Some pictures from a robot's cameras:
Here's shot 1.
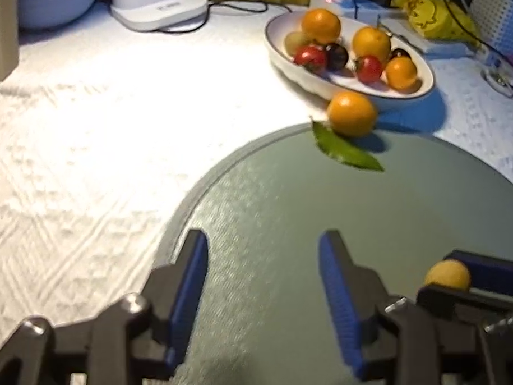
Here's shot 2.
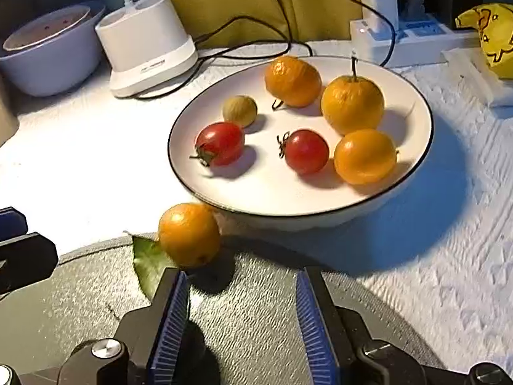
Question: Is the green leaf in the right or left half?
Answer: left

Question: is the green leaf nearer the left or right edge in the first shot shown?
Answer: right

